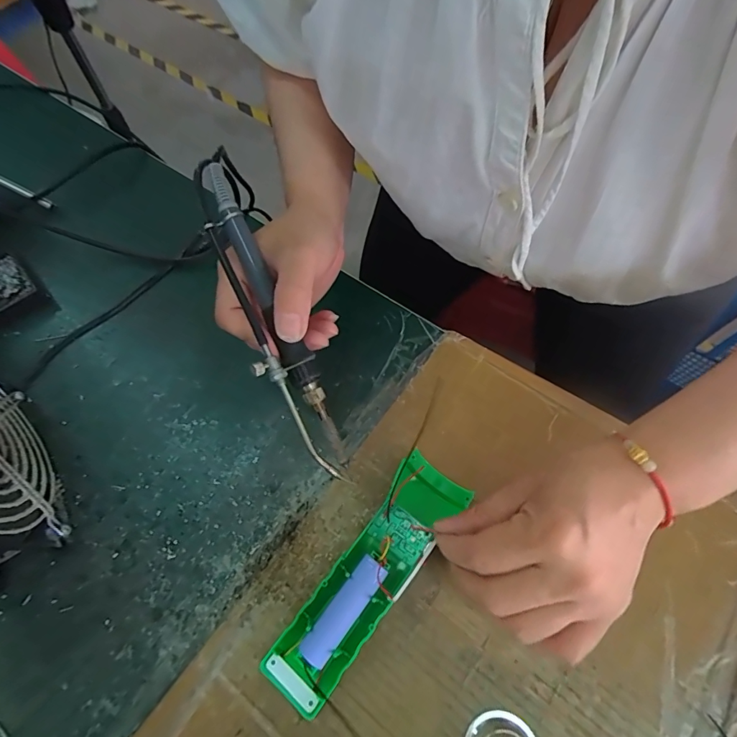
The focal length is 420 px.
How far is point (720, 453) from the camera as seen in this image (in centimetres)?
20.5

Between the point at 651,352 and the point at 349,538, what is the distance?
56.9 cm

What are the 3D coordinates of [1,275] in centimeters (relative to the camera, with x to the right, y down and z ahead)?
(-30.9, -7.8, 35.7)

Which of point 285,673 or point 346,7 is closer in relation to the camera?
point 346,7

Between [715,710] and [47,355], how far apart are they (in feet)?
1.696

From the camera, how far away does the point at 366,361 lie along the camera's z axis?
36.2 cm

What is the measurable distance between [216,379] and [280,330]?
137 mm

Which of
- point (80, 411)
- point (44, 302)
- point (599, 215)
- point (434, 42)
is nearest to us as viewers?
point (434, 42)

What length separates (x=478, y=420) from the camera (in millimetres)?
333

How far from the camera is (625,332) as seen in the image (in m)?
0.658

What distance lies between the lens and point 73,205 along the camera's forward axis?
1.346 feet

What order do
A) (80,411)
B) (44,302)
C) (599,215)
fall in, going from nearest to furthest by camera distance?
(599,215) → (80,411) → (44,302)

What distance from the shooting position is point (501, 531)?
0.206 m

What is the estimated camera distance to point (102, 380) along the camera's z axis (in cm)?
34.2

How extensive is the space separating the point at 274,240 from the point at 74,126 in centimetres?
73.9

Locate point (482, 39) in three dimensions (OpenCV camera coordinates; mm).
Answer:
(49, -142, 182)

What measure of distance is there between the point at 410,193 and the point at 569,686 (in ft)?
1.061

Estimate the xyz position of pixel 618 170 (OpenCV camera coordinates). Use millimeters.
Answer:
(121, -96, 205)

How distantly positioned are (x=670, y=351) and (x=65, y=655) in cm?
75.1

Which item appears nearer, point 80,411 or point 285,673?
point 285,673

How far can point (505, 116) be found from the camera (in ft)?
0.668

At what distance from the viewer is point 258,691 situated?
0.822 ft

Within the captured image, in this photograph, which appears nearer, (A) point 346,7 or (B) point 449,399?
(A) point 346,7
